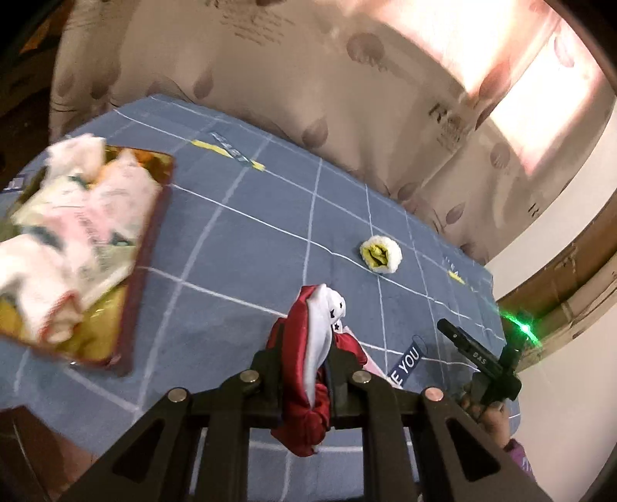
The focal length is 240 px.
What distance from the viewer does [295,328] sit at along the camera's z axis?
0.084 meters

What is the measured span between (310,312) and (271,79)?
495 millimetres

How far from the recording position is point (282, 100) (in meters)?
0.410

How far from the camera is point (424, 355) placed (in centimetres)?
30.2

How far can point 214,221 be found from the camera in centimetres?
26.4

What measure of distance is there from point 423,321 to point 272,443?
0.300 meters

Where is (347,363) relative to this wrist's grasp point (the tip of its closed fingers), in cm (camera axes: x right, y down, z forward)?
(1.6, 0.1, -4.8)

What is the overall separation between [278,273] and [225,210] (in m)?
0.108

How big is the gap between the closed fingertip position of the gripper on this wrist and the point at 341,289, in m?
0.176

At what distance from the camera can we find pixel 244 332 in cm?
20.6

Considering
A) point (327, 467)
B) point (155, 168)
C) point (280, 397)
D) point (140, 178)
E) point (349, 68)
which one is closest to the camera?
point (280, 397)

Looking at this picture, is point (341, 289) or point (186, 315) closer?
point (186, 315)

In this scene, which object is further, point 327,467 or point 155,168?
point 155,168

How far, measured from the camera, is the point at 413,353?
0.962 ft

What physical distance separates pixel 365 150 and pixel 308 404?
0.541 meters

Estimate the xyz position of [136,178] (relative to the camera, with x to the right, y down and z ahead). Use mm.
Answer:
(-170, -90, 184)

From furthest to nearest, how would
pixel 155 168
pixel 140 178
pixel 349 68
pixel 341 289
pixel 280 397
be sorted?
pixel 349 68
pixel 341 289
pixel 155 168
pixel 140 178
pixel 280 397

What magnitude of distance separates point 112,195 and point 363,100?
1.562ft

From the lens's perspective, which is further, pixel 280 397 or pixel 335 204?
pixel 335 204

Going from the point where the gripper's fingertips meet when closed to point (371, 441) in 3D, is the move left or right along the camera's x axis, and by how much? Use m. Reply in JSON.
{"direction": "right", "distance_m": 0.017}

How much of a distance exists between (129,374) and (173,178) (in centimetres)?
24.8

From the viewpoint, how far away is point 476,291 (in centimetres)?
55.3

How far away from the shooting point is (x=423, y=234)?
21.73 inches

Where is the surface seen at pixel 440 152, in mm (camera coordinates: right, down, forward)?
(304, -255, 419)

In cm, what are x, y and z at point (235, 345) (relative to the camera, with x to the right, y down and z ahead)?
(-6.0, 6.9, 19.5)

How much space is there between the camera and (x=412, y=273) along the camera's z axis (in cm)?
41.2

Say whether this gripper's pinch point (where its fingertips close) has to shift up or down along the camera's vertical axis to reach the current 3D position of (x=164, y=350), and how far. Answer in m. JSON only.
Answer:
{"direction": "down", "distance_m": 0.033}
